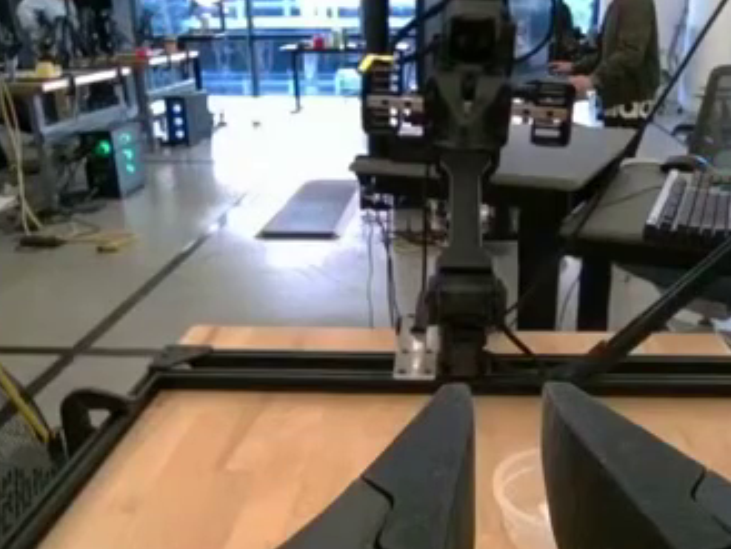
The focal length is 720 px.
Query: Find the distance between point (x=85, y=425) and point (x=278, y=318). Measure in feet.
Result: About 7.9ft.
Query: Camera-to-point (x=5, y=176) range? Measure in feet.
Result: About 16.1ft.
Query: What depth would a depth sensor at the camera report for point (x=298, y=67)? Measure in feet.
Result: About 17.1ft.
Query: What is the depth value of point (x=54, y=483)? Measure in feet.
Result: About 2.3ft.
